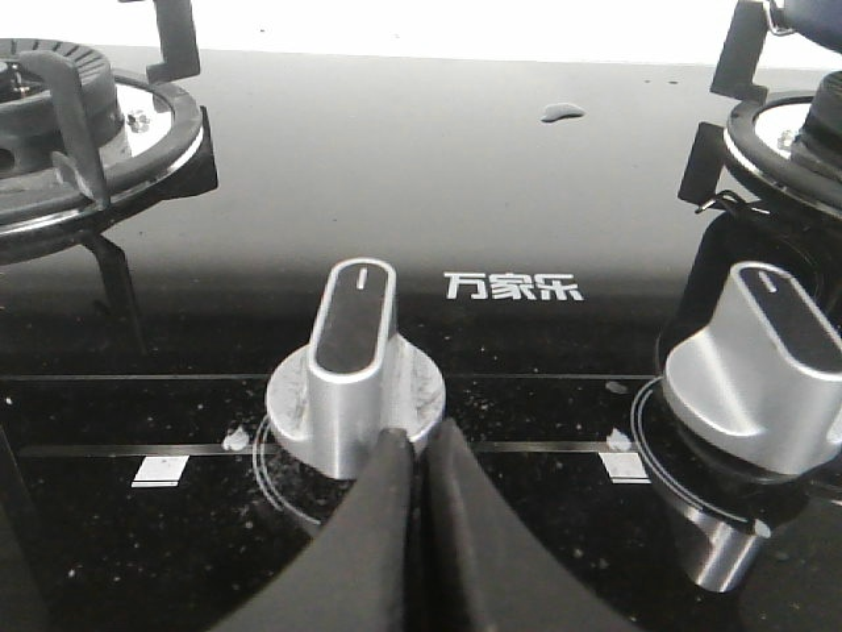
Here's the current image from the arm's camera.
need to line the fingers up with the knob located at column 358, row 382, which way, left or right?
left
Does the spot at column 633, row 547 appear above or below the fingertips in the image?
below
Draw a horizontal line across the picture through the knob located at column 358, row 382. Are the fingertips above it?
no
